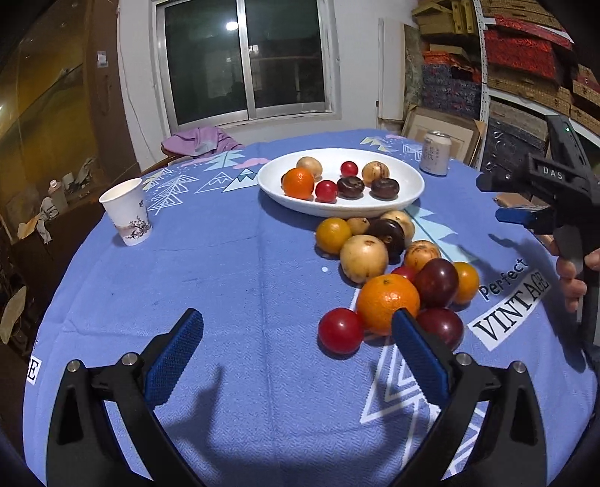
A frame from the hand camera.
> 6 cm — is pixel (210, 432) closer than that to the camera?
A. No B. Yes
A.
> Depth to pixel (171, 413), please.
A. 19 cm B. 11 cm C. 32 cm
B.
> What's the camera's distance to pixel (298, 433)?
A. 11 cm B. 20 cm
A.
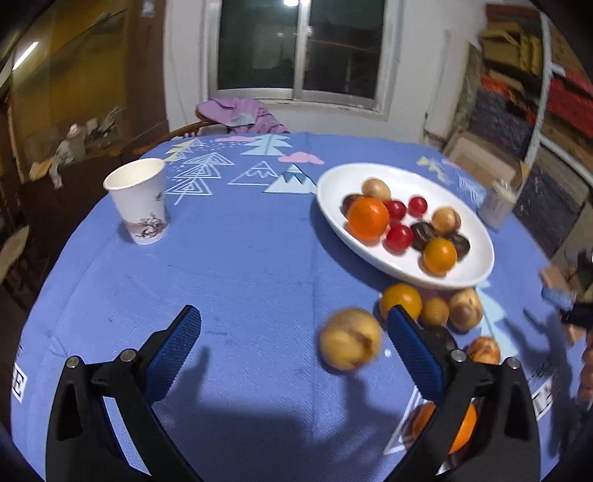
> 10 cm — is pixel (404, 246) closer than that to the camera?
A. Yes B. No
B.
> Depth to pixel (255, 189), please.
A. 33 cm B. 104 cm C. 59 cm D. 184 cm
A.
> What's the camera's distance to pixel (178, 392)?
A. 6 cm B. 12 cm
B.
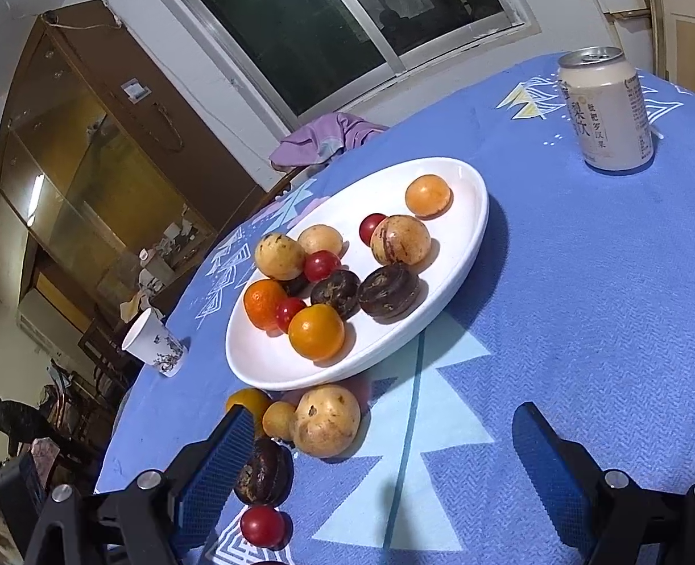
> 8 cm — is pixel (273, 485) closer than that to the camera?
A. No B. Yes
A.
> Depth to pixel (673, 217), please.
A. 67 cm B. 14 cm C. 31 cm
B.
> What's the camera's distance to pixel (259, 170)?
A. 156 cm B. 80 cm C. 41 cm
A.
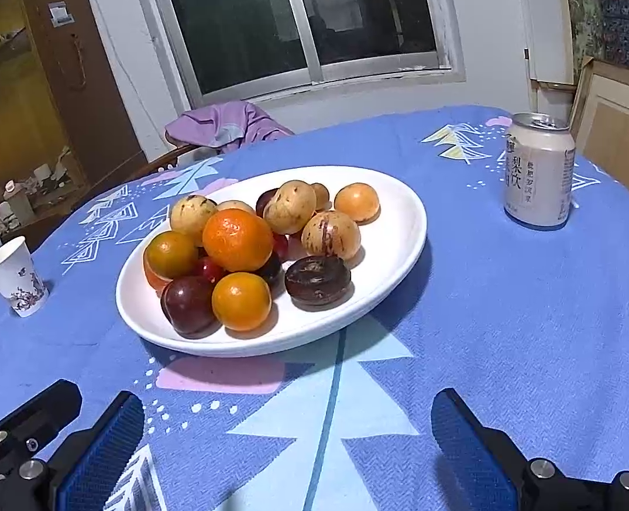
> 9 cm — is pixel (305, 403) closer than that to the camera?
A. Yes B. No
B.
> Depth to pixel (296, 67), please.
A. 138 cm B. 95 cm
A.
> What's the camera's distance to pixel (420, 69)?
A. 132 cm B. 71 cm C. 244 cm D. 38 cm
A.
